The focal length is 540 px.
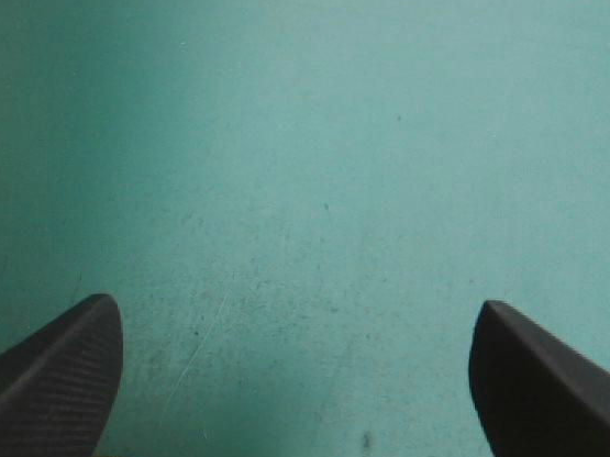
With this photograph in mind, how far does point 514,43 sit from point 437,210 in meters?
0.158

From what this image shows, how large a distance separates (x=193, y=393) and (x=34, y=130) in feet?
0.676

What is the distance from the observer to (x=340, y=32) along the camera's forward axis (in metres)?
0.409

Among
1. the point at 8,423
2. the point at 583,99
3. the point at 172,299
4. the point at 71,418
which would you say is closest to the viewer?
the point at 8,423

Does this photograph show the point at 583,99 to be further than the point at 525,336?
Yes

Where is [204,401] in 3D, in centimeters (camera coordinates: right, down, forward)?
(-6.0, 10.3, 33.1)

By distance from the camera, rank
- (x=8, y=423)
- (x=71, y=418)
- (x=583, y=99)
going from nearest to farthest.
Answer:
1. (x=8, y=423)
2. (x=71, y=418)
3. (x=583, y=99)

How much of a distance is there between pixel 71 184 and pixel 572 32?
39.5 centimetres

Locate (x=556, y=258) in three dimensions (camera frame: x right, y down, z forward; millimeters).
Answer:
(170, 20, 377)

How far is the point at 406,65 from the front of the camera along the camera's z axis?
40.7 cm

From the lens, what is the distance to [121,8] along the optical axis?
15.65 inches

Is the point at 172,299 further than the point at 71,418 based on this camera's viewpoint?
Yes

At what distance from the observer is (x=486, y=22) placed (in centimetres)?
42.6

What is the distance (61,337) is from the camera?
9.7 centimetres

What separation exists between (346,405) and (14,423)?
27.7 centimetres

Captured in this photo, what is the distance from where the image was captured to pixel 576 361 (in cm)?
9.6

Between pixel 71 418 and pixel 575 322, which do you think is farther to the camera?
pixel 575 322

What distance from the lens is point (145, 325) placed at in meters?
0.338

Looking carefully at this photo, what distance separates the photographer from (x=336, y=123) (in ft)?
1.271

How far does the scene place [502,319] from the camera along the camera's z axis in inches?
4.35

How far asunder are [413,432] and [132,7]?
0.353 m

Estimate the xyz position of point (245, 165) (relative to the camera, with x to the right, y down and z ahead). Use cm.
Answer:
(-4.1, -4.4, 37.2)

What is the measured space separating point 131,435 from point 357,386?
0.136 meters
